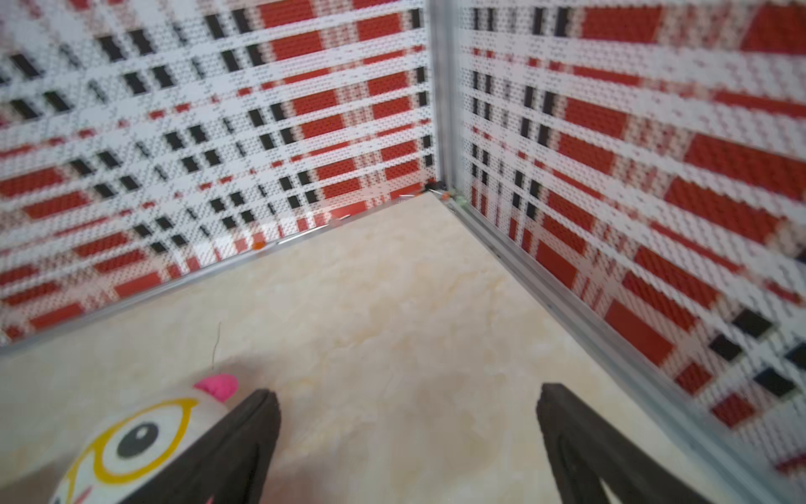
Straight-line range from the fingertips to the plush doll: 0.214 meters.
